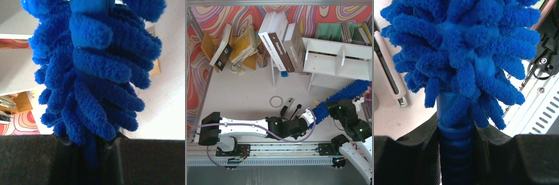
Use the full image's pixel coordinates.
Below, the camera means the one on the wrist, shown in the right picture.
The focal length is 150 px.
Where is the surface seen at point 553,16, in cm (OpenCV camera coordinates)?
(14.4, -12.5, 25.5)

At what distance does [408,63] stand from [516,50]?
2.57 inches

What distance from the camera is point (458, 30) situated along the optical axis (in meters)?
0.078

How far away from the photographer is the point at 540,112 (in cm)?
27.8

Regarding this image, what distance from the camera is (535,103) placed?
27.7cm

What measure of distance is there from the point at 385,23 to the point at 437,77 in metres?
0.235

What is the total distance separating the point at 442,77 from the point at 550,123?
264 millimetres

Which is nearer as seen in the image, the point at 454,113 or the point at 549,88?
the point at 454,113

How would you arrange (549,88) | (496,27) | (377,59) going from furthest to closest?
(549,88)
(377,59)
(496,27)

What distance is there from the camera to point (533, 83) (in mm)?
274

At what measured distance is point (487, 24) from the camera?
0.241 ft

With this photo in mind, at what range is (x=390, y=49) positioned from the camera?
0.261m

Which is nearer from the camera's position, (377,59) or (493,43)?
(493,43)

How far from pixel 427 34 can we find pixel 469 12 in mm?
24

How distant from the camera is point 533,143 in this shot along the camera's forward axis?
3.9 centimetres

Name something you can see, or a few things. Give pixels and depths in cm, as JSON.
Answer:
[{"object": "white cutter", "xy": [385, 65], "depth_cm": 25.4}]

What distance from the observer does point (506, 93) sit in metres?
0.082

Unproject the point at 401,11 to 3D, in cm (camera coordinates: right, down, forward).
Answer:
(-3.8, -4.7, 8.5)
